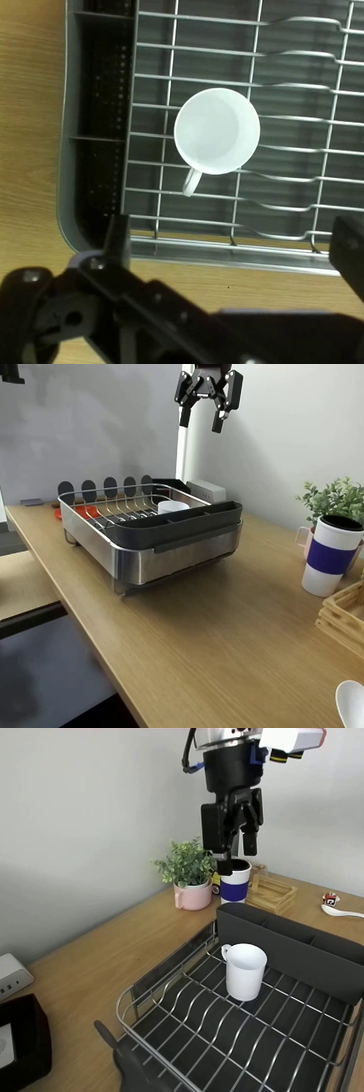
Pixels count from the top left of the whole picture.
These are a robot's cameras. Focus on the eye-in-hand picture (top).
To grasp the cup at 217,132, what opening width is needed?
7.4 cm
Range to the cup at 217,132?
31.9 cm
